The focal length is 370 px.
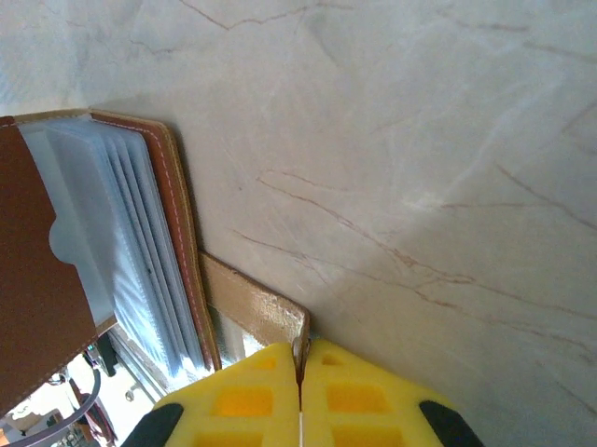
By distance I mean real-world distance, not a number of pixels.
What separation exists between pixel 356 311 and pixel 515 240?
1.45 inches

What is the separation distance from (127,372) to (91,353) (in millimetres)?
53

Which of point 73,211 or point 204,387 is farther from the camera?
point 73,211

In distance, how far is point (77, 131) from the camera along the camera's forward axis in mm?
110

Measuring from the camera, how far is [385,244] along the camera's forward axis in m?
0.066

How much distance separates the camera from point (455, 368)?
0.065 m

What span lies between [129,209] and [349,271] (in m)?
0.071

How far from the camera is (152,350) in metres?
0.142

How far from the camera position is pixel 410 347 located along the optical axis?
7.1cm

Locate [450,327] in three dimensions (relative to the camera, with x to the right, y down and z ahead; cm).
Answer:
(2.7, 1.8, 6.3)

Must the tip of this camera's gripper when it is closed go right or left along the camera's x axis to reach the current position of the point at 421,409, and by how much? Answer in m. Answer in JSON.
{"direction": "right", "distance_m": 0.020}

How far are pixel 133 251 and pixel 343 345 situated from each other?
7.1cm

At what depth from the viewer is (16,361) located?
0.425 feet

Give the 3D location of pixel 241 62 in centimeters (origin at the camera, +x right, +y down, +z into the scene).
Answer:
(-1.1, -3.3, 7.4)

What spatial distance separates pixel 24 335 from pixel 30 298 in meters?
0.014

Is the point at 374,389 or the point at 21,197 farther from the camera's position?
the point at 21,197

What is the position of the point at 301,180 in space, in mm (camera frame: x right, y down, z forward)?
(2, -9, 75)

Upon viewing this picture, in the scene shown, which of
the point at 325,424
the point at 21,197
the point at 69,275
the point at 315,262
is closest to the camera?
the point at 325,424

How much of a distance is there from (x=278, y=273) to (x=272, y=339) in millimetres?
23

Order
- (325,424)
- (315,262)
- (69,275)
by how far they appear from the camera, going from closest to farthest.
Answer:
(325,424) → (315,262) → (69,275)

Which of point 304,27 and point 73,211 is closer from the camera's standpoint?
point 304,27

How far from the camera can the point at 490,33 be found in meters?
0.043

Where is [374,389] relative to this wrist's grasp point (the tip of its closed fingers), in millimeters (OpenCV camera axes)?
(14, -4, -23)

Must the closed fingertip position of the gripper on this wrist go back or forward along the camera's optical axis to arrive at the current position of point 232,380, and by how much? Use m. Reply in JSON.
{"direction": "back", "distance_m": 0.022}

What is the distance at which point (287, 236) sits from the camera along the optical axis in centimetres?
8.5

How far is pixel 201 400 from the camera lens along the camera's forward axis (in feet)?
0.210

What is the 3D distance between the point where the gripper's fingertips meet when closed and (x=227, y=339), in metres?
0.047
